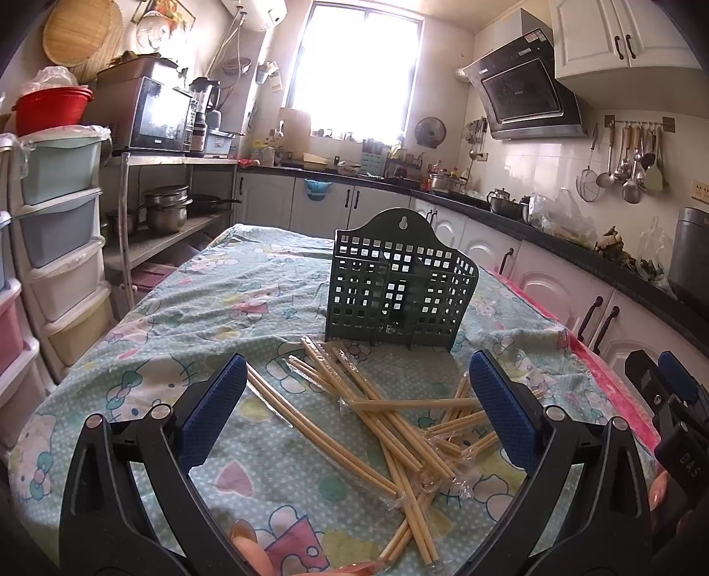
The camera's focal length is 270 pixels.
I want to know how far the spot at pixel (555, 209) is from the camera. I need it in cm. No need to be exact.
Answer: 65 cm
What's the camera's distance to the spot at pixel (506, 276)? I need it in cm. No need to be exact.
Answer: 83 cm
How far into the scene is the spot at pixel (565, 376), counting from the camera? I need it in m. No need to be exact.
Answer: 0.30 m
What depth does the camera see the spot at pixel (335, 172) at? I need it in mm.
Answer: 2145 mm
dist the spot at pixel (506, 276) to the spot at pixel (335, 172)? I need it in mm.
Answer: 1724 mm
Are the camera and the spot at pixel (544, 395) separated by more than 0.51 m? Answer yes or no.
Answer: no
